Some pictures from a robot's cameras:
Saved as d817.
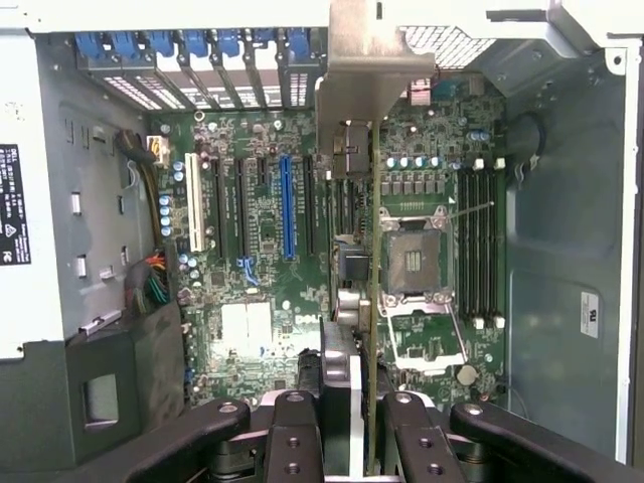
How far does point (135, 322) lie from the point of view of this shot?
~269mm
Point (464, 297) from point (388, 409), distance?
~299mm
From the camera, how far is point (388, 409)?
~103mm
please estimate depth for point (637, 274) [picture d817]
~232mm
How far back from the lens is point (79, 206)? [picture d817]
~238mm
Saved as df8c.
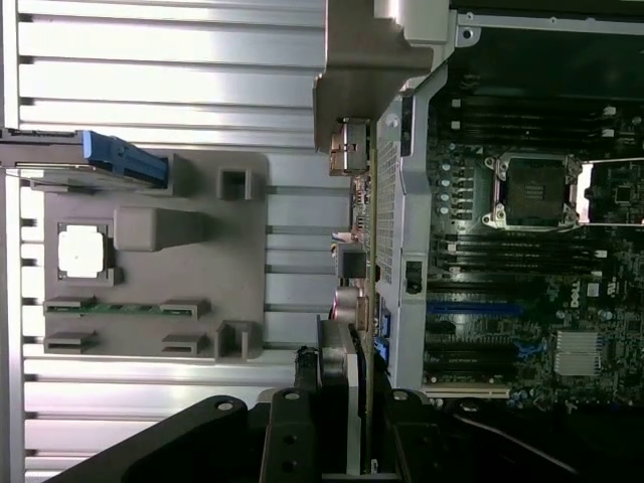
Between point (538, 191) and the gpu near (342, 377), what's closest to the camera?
the gpu near (342, 377)
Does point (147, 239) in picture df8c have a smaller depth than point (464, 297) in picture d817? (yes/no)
yes
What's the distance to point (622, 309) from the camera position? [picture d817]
~234mm
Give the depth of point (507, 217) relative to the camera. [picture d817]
~376mm
